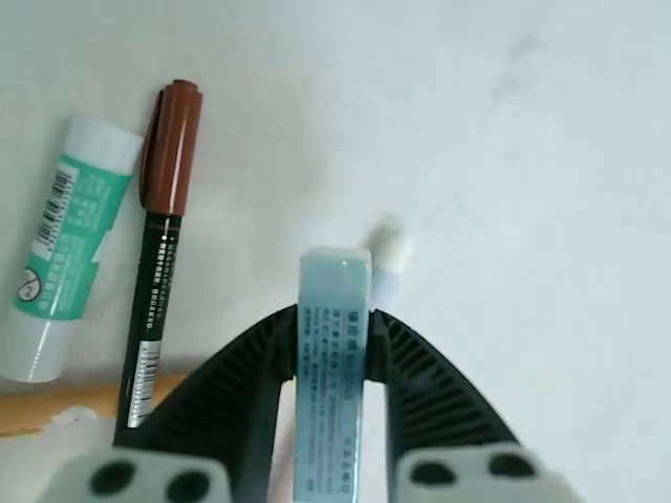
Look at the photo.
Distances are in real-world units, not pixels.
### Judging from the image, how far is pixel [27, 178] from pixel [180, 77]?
I get 2.4 inches.

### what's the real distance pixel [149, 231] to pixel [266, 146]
~2.1 inches

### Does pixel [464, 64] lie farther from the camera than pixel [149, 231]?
Yes.

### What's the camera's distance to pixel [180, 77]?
6.5 inches from the camera.

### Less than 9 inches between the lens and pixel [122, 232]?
Yes.

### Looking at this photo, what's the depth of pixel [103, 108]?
It's 6.3 inches away.

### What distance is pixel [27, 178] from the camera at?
It's about 6.3 inches away.

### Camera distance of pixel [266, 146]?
That's 7.0 inches.

